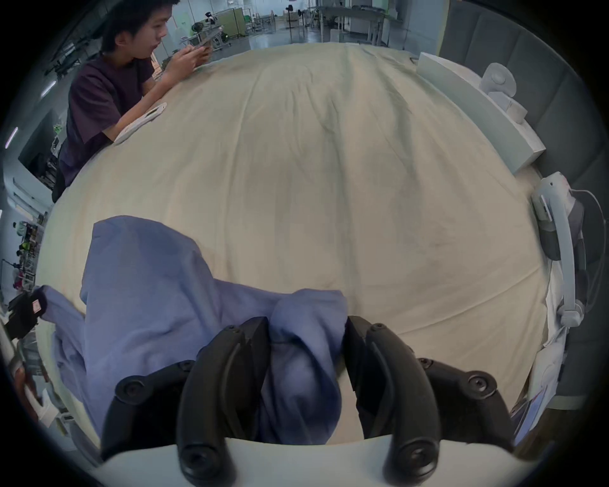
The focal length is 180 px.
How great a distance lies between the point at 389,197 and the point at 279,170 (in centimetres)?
8.2

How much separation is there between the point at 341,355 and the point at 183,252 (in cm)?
12.7

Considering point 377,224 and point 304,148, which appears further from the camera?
point 304,148

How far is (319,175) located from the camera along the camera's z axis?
12.3 centimetres

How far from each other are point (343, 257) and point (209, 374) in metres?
0.089

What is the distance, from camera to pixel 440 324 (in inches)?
3.39

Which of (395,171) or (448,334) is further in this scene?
(395,171)

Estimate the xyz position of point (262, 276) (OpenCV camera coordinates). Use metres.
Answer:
(-0.024, 0.019, 0.102)

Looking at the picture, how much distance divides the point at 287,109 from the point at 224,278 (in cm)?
17.3

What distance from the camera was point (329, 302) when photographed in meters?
0.098

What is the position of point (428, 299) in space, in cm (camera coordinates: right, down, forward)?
(7.7, 3.5, 9.2)

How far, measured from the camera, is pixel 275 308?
10.1 cm

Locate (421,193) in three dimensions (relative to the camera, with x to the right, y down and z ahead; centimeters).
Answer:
(8.9, -3.8, 11.6)

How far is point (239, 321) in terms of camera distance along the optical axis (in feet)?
0.346

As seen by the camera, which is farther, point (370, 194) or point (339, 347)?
point (370, 194)

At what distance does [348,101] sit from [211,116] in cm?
16.2

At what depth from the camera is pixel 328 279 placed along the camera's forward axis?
10.0 cm

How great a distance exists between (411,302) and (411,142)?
0.463 ft

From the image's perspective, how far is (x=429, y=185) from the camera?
118mm

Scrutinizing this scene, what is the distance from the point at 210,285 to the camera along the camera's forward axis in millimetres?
107

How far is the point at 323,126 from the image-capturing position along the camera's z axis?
0.467ft
